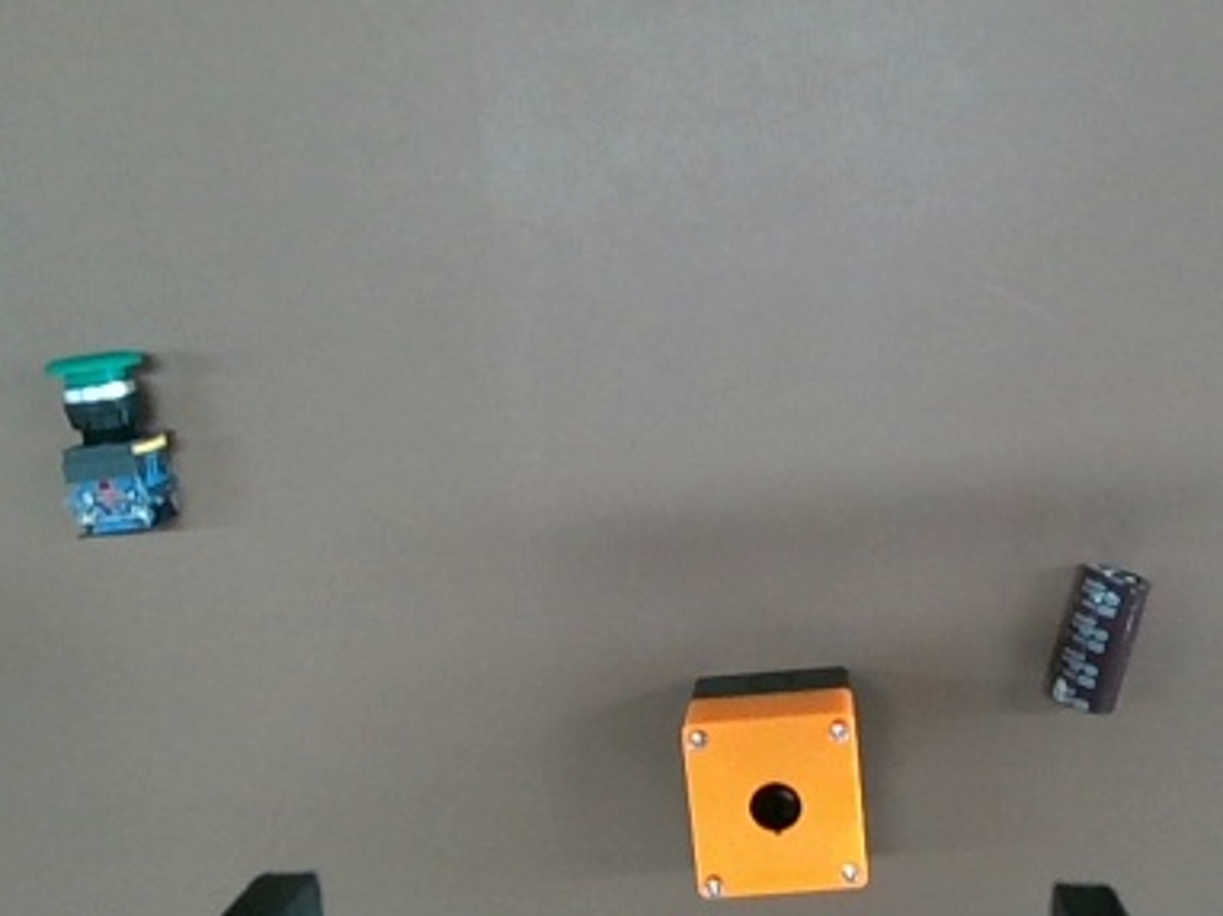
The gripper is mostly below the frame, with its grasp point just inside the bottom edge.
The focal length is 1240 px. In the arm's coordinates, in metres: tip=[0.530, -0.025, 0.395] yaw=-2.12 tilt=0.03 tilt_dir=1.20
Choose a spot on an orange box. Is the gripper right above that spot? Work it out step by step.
Orange box: pixel (773, 789)
Spot straight below the gripper: (772, 488)
Error right in the picture ≈ 0.000 m
Error up in the picture ≈ -0.122 m
Picture right, in the arm's axes = (cos(yaw), sin(yaw)) = (cos(-2.12), sin(-2.12)) = (-0.522, -0.853)
Picture up, in the arm's axes = (-sin(yaw), cos(yaw)) = (0.853, -0.522)
Move = error right × picture right + error up × picture up = 0.000 × (-0.522, -0.853) + (-0.122) × (0.853, -0.522) = (-0.104, 0.064) m
Target = tip + move = (0.530, -0.025) + (-0.104, 0.064) = (0.426, 0.039) m
Distance to move = √((-0.104)² + 0.064²) = 0.122 m
Lined up (within 0.02 m)? 0.122 ≥ 0.02, so no
